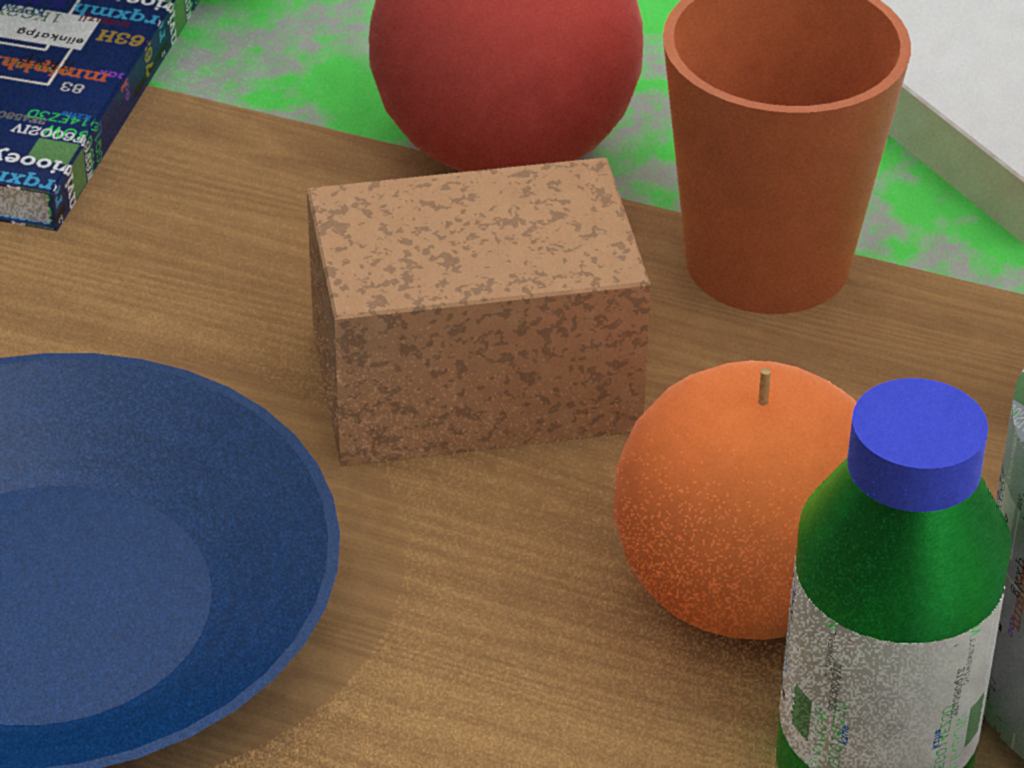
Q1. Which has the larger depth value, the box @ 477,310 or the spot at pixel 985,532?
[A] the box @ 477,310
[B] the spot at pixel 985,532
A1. [A] the box @ 477,310

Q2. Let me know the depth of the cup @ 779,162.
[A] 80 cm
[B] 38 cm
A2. [A] 80 cm

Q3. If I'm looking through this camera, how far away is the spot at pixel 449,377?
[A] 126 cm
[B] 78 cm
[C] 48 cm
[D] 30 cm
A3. [B] 78 cm

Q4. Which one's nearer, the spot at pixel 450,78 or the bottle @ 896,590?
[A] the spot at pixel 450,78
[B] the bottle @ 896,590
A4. [B] the bottle @ 896,590

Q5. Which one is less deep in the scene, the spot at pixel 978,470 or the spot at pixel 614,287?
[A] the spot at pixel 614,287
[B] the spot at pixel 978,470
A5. [B] the spot at pixel 978,470

